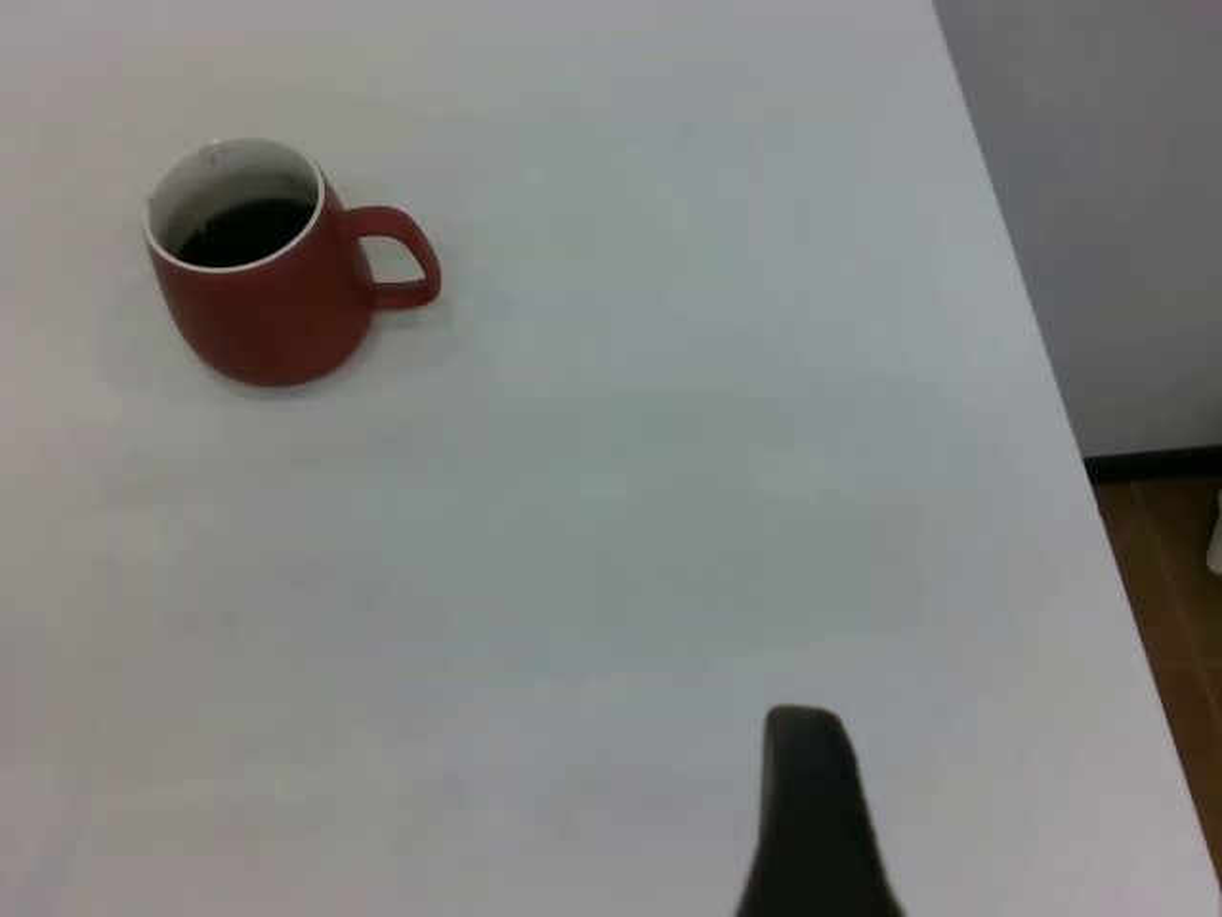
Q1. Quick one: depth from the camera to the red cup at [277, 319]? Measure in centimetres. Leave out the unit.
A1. 52.2

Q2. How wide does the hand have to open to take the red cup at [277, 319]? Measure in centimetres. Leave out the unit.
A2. 9.3

